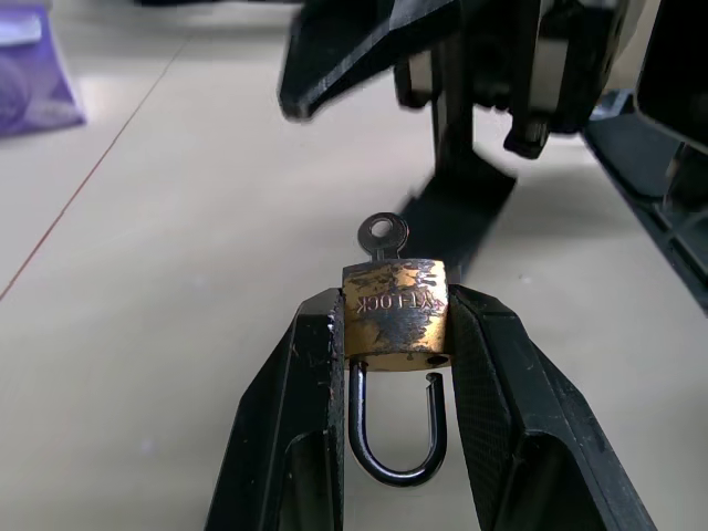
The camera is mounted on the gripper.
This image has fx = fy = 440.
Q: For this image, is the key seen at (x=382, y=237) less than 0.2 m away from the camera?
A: Yes.
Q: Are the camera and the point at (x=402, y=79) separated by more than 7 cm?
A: Yes.
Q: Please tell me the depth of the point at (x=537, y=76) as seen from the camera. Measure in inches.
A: 4.5 in.
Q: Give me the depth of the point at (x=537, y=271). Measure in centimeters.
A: 25.4 cm.
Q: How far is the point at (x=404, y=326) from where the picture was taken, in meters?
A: 0.089 m.
